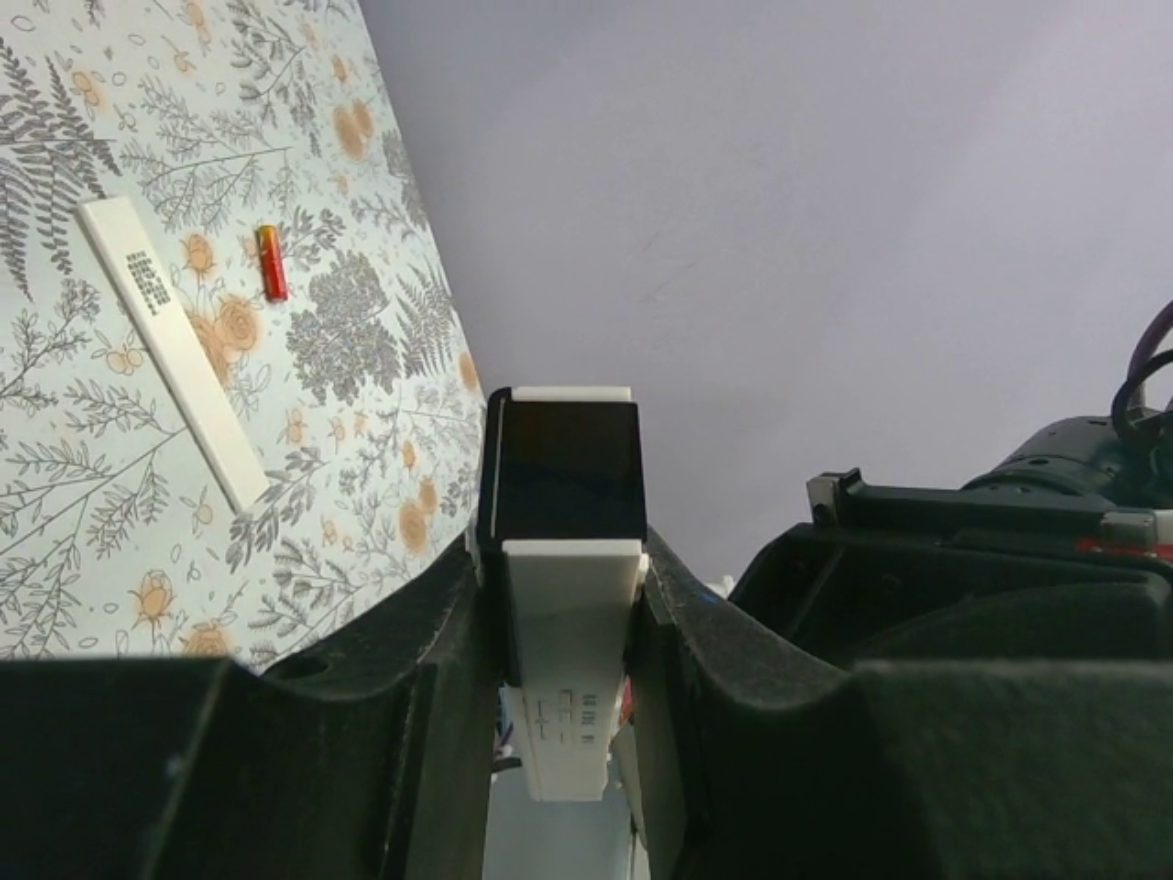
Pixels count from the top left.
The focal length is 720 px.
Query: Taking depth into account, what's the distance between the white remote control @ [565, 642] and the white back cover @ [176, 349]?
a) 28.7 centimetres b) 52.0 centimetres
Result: a) 28.7 centimetres
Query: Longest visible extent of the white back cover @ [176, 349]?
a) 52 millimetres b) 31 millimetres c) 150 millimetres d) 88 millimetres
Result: c) 150 millimetres
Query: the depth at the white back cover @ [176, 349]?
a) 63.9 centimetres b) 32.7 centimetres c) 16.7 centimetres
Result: b) 32.7 centimetres
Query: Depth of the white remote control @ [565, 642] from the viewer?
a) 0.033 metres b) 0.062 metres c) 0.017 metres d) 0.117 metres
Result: d) 0.117 metres
